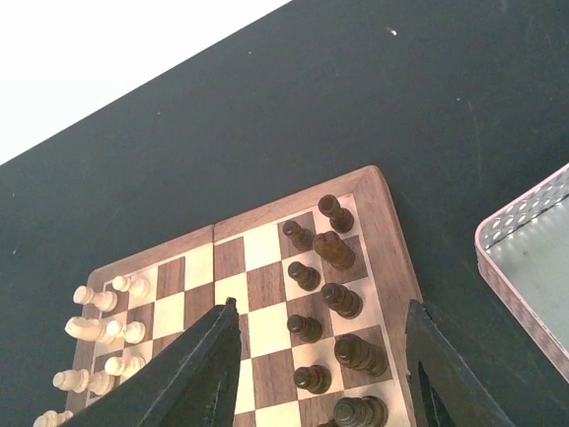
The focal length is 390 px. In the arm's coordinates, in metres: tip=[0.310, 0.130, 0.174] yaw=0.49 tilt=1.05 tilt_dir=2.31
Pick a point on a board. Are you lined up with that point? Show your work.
Board: at (238, 258)
Spot straight below the gripper: (431, 382)
Error right in the image ≈ -0.128 m
Error up in the image ≈ 0.087 m
Image right, in the arm's axes = (cos(yaw), sin(yaw)) = (cos(0.49), sin(0.49)) = (0.882, 0.471)
Image up, in the arm's axes = (-sin(yaw), cos(yaw)) = (-0.471, 0.882)
Move = error right × image right + error up × image up = -0.128 × (0.882, 0.471) + 0.087 × (-0.471, 0.882) = (-0.154, 0.016) m
New position = tip + move = (0.310, 0.130) + (-0.154, 0.016) = (0.156, 0.146) m
Distance to move = √((-0.154)² + 0.016²) = 0.155 m
Lined up (within 0.02 m)? 0.155 ≥ 0.02, so no
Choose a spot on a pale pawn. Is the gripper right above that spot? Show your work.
Pale pawn: at (106, 299)
Spot straight below the gripper: (431, 382)
Error right in the image ≈ -0.252 m
Error up in the image ≈ 0.067 m
Image right, in the arm's axes = (cos(yaw), sin(yaw)) = (cos(0.49), sin(0.49)) = (0.882, 0.471)
Image up, in the arm's axes = (-sin(yaw), cos(yaw)) = (-0.471, 0.882)
Move = error right × image right + error up × image up = -0.252 × (0.882, 0.471) + 0.067 × (-0.471, 0.882) = (-0.254, -0.060) m
New position = tip + move = (0.310, 0.130) + (-0.254, -0.060) = (0.056, 0.070) m
Distance to move = √((-0.254)² + (-0.060)²) = 0.261 m
Lined up (within 0.02 m)? 0.261 ≥ 0.02, so no
